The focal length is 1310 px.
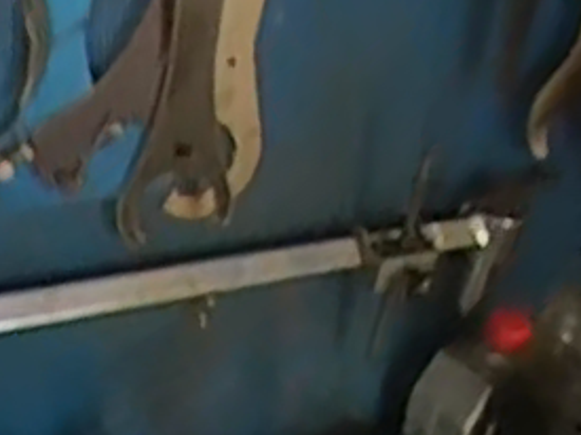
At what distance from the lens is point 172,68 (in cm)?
68.2

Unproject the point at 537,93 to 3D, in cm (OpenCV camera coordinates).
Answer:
(15.8, -7.9, 85.7)

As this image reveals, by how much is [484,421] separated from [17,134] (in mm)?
387

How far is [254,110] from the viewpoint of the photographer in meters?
0.736

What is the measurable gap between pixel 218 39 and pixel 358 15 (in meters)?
0.095

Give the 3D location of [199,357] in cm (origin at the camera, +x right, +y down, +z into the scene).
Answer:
(-5.6, 8.6, 80.0)

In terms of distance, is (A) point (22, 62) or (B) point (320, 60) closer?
(A) point (22, 62)

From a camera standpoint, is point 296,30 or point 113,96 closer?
point 113,96

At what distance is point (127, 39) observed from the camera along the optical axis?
66.2cm

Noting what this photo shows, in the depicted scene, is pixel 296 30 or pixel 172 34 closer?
pixel 172 34

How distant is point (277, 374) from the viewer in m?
0.847

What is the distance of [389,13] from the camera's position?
762mm

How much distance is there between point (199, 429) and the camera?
832 millimetres

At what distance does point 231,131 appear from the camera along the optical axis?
2.427 feet

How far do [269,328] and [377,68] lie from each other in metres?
0.175

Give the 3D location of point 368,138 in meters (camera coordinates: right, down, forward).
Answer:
(0.046, -0.047, 0.790)

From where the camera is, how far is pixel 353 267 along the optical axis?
2.662 ft

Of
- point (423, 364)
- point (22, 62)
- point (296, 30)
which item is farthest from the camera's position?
point (423, 364)

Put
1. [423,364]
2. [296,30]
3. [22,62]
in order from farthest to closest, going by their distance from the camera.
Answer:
[423,364]
[296,30]
[22,62]

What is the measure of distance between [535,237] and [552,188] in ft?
0.123

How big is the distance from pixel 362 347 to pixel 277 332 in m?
0.069

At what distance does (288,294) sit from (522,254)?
0.592ft

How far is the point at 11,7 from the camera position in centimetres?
62.2
